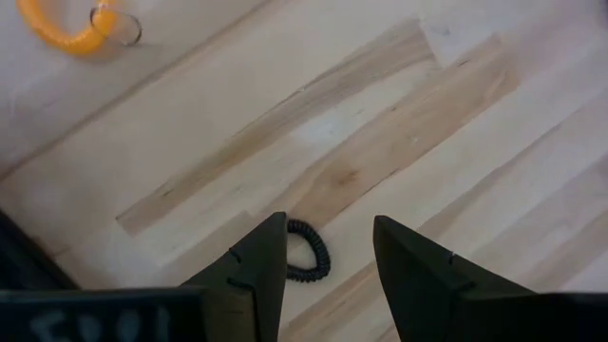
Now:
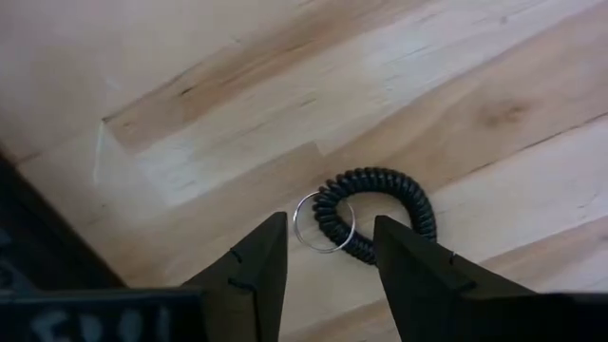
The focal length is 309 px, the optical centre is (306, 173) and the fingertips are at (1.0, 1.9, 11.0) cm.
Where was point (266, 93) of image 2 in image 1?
[214, 187]
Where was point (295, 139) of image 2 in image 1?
[233, 211]
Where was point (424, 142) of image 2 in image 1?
[307, 201]
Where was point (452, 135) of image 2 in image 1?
[322, 193]
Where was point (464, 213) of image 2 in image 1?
[338, 241]
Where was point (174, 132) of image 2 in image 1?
[160, 218]
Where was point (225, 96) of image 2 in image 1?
[190, 192]
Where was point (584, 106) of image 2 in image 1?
[386, 166]
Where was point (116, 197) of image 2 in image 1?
[122, 267]
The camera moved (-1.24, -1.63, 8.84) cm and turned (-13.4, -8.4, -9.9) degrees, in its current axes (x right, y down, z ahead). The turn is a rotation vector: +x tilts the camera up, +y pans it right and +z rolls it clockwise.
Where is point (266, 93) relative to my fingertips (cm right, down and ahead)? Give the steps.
In image 1: (214, 187)
Lens distortion: small
Without the rotation = (214, 187) rotated by (13.4, 8.4, 9.9) degrees = (265, 103)
Shift in y = 103 - 93 = 10 px
Pixels from centre = 103 - 173 = -70 px
Depth = (focal length * move down - pixels from centre * move ahead) / shift = (309 * (-1.63) - (-70) * 8.84) / 10 = (-503.67 - (-618.8)) / 10 = 115.13 / 10 = 11.5 cm
Right of the camera = (x - centre x) * depth / focal length = (266 - 306) * 11.5 / 309 = -1.5 cm
Down from the camera = (y - centre y) * depth / focal length = (93 - 173) * 11.5 / 309 = -3.0 cm
Offset = (right, down, depth) - fingertips = (-1.5, -3.0, 11.5) - (1.0, 1.9, 11.0) = (-2.5, -4.9, 0.5) cm
Would closing now pinch that exact spot? no
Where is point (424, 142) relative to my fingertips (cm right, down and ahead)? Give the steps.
In image 1: (307, 201)
Lens distortion: small
Without the rotation = (307, 201) rotated by (13.4, 8.4, 9.9) degrees = (354, 132)
Shift in x = 354 - 424 = -70 px
Pixels from centre = 354 - 306 = 48 px
Depth = (focal length * move right - pixels from centre * move ahead) / shift = (309 * (-1.24) - 48 * 8.84) / (-70) = (-383.16 - 424.32) / (-70) = -807.48 / (-70) = 11.5 cm
Right of the camera = (x - centre x) * depth / focal length = (424 - 306) * 11.5 / 309 = 4.4 cm
Down from the camera = (y - centre y) * depth / focal length = (142 - 173) * 11.5 / 309 = -1.2 cm
Offset = (right, down, depth) - fingertips = (4.4, -1.2, 11.5) - (1.0, 1.9, 11.0) = (3.4, -3.1, 0.5) cm
Would closing now pinch that exact spot? no
